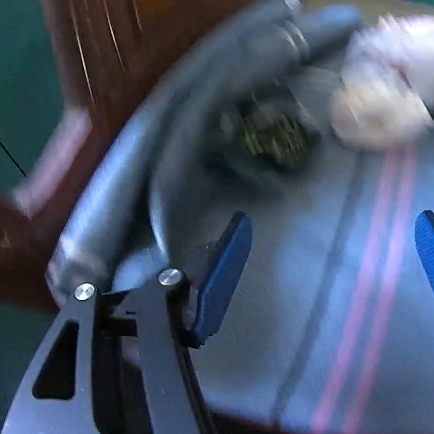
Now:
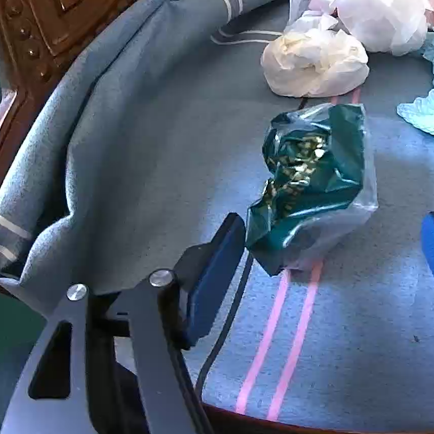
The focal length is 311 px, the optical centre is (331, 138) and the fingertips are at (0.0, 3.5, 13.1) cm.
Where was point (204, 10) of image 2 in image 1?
[270, 49]
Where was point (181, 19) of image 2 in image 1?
[249, 56]
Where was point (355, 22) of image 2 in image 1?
[418, 77]
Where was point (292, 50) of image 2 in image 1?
[362, 102]
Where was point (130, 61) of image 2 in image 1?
[206, 94]
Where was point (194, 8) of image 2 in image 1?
[261, 46]
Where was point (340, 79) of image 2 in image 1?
[402, 132]
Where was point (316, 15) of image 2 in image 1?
[378, 67]
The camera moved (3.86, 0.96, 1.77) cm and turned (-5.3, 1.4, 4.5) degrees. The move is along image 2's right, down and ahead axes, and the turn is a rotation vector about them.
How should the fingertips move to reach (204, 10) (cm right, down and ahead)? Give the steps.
Match in image 1: (270, 49)
Lens distortion: too large to triangulate
Depth: about 21.6 cm
Right of the camera: about -10.0 cm
Down from the camera: about -10.1 cm
Offset = (right, down, depth) - fingertips = (-10.0, -10.1, 21.6) - (0.0, 3.5, 13.1) = (-10.0, -13.6, 8.5) cm
Would the fingertips close on that exact spot? no
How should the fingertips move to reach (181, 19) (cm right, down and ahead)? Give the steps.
Match in image 1: (249, 56)
Lens distortion: too large to triangulate
Depth: about 20.0 cm
Right of the camera: about -11.2 cm
Down from the camera: about -8.8 cm
Offset = (right, down, depth) - fingertips = (-11.2, -8.8, 20.0) - (0.0, 3.5, 13.1) = (-11.2, -12.3, 6.9) cm
Would the fingertips close on that exact spot? no
